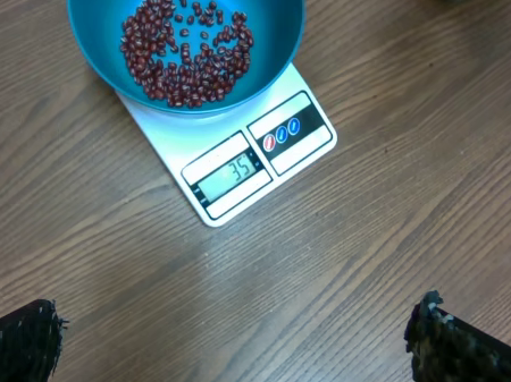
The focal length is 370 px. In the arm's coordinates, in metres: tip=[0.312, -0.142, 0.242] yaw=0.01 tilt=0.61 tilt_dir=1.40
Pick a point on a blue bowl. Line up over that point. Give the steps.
Blue bowl: pixel (100, 5)
Spot straight below the gripper: (204, 264)
Offset right in the picture: about -0.088 m
Offset up in the picture: about 0.203 m
Picture right, in the arm's axes = (cos(yaw), sin(yaw)) = (cos(0.01), sin(0.01)) = (1.000, 0.010)
Picture up, in the arm's axes = (-sin(yaw), cos(yaw)) = (-0.010, 1.000)
Move = offset right * picture right + offset up * picture up = -0.088 * (1.000, 0.010) + 0.203 * (-0.010, 1.000) = (-0.090, 0.202) m
Target = tip + move = (0.312, -0.142) + (-0.090, 0.202) = (0.222, 0.060) m
Distance to move = sqrt((-0.090)^2 + 0.202^2) = 0.221 m
Lined up before the move (within 0.02 m)? 0.221 >= 0.02, so no
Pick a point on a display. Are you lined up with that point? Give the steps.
Display: pixel (236, 171)
Spot straight below the gripper: (204, 264)
Offset right in the picture: about 0.027 m
Offset up in the picture: about 0.084 m
Picture right, in the arm's axes = (cos(yaw), sin(yaw)) = (cos(0.01), sin(0.01)) = (1.000, 0.010)
Picture up, in the arm's axes = (-sin(yaw), cos(yaw)) = (-0.010, 1.000)
Move = offset right * picture right + offset up * picture up = 0.027 * (1.000, 0.010) + 0.084 * (-0.010, 1.000) = (0.026, 0.084) m
Target = tip + move = (0.312, -0.142) + (0.026, 0.084) = (0.338, -0.058) m
Distance to move = sqrt(0.026^2 + 0.084^2) = 0.088 m
Lined up (within 0.02 m)? 0.088 >= 0.02, so no
